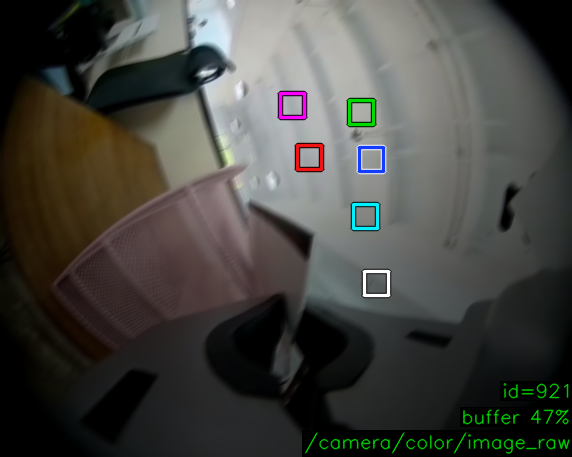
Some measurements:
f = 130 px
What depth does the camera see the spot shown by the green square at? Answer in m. 2.02 m
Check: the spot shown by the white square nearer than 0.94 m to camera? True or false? false
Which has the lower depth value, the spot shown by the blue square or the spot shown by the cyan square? the spot shown by the blue square
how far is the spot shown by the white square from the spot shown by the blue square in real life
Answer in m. 2.36 m
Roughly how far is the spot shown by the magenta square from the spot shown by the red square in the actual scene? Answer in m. 1.76 m
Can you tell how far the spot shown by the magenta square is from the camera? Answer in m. 3.33 m
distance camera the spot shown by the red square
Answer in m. 3.92 m
